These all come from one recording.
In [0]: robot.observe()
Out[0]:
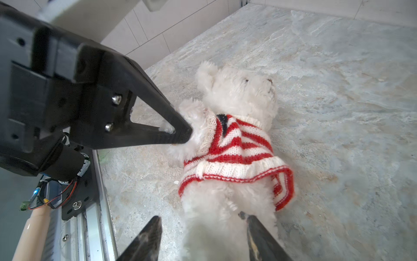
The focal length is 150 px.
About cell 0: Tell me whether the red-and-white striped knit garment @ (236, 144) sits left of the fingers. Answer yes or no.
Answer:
no
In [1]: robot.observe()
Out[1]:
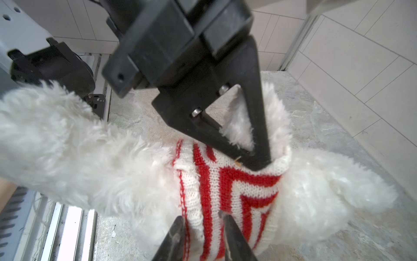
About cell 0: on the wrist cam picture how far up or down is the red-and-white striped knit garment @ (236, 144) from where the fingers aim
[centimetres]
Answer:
2.3 up
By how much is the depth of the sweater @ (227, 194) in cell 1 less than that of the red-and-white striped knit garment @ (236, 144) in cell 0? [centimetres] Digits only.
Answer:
2.9
